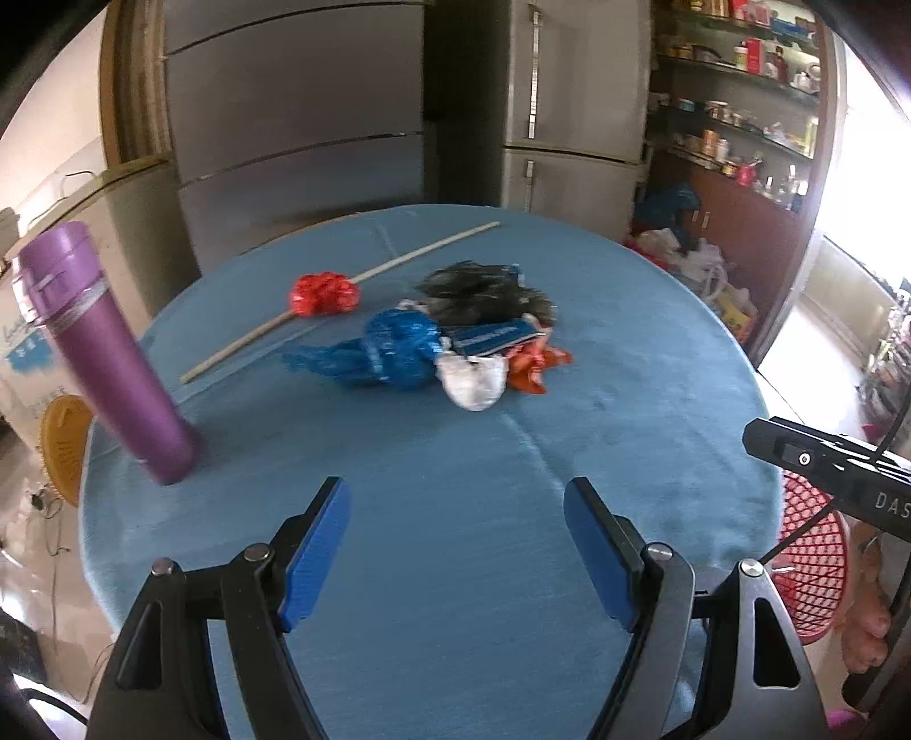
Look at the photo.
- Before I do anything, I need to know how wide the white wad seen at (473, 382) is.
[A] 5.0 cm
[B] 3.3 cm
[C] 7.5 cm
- [A] 5.0 cm
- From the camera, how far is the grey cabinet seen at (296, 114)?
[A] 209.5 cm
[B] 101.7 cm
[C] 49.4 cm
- [C] 49.4 cm
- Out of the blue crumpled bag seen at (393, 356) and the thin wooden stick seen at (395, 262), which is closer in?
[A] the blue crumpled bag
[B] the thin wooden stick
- [A] the blue crumpled bag
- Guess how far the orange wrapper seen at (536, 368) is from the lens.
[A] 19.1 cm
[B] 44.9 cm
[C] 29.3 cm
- [C] 29.3 cm
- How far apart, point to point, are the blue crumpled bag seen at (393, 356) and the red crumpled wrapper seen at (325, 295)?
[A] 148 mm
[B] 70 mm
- [A] 148 mm
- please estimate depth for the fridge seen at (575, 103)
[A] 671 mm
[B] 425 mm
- [A] 671 mm
